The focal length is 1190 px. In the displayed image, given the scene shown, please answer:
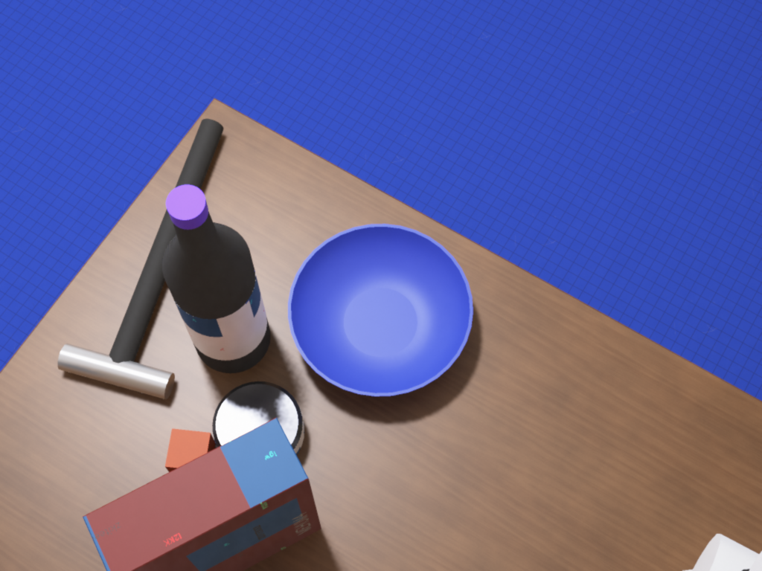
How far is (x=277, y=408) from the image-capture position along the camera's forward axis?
1.116 meters

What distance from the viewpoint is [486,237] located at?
2.228 meters

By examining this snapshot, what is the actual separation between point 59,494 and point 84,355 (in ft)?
0.441

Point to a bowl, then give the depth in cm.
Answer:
(380, 310), 118.7 cm

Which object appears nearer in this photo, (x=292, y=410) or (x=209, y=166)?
(x=292, y=410)

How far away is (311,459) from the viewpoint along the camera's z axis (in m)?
1.133

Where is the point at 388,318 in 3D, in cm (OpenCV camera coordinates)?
(0.8, 3.3, 118.4)

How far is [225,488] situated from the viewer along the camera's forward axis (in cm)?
91.7

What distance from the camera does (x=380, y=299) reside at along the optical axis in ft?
3.909

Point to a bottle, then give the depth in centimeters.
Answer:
(214,285), 98.2 centimeters

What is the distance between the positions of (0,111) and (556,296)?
151.0 centimetres

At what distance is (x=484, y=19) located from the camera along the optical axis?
241.4 cm

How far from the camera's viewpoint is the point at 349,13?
2.421 meters

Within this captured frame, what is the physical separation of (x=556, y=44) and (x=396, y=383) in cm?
142.0

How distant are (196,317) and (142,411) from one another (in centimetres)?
17.2

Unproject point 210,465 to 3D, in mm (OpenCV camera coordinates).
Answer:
(-133, 140, 924)

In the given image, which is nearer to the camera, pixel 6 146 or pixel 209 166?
pixel 209 166

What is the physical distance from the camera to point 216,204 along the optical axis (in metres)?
1.238
